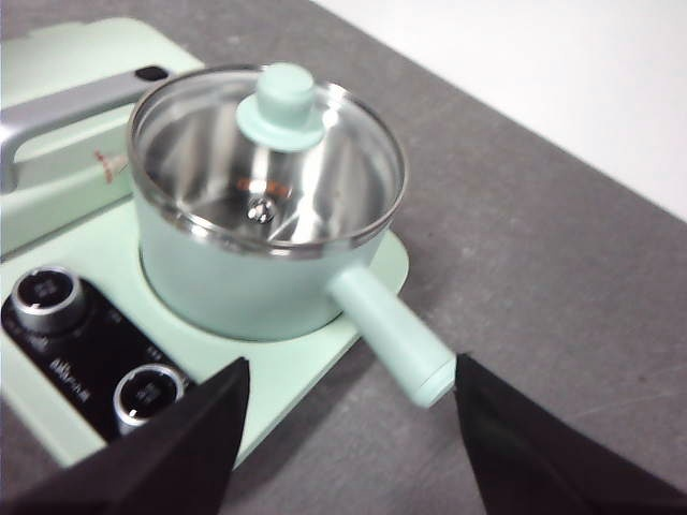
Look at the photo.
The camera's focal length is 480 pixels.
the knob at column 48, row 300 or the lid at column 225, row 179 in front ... the knob
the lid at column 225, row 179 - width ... 9.8 cm
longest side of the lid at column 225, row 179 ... 15.2 cm
